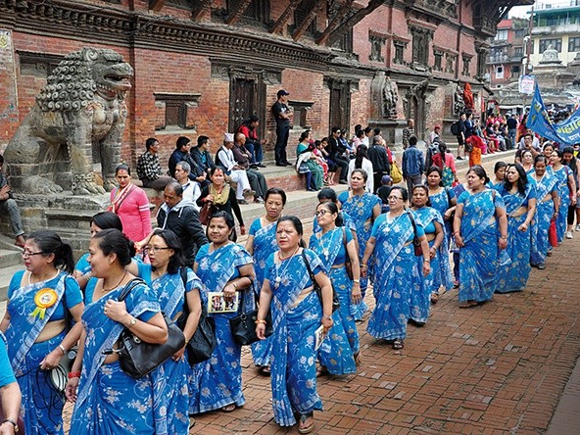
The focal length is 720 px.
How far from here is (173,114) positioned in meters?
14.9

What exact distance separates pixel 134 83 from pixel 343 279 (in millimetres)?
8114

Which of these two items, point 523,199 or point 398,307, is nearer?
point 398,307

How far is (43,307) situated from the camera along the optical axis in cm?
427

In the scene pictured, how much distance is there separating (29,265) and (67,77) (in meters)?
6.19

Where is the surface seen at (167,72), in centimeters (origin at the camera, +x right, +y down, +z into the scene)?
(-245, -290, 1433)

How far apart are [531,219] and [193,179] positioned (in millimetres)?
5582

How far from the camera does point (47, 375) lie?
433 cm

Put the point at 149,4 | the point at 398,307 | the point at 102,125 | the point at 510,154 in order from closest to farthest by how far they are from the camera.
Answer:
the point at 398,307, the point at 102,125, the point at 149,4, the point at 510,154

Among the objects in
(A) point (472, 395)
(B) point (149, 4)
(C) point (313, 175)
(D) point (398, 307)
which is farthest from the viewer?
(C) point (313, 175)

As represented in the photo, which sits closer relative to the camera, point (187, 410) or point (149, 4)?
point (187, 410)

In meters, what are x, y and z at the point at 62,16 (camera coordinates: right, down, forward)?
(-3.76, -3.33, 11.89)

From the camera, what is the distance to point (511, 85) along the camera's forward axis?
54.9 meters

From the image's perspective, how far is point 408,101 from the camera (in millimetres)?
28869

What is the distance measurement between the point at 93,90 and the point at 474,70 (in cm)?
3109

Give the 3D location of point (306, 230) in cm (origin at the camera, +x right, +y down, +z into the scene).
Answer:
(32, 26, 1408)

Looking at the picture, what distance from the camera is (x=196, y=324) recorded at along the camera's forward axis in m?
4.75

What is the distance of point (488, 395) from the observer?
20.8 feet

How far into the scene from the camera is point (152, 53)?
13.9 m

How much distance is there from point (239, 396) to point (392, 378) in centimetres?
160

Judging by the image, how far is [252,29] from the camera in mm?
17313

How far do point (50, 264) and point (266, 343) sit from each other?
2.93 meters

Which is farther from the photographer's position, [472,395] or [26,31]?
[26,31]
